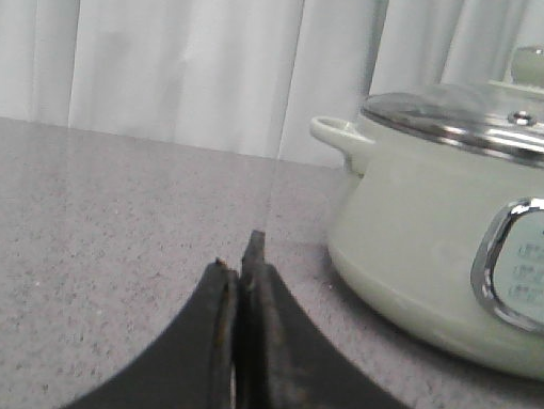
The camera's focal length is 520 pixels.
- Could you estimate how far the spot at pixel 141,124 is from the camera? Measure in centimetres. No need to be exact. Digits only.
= 76
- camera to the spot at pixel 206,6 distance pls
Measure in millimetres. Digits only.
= 713
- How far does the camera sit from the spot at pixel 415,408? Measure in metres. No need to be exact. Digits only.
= 0.29
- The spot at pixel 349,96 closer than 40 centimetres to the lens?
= No.
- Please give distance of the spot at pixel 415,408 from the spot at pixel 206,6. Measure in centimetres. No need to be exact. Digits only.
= 59
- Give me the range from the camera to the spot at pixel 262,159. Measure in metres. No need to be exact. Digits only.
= 0.79
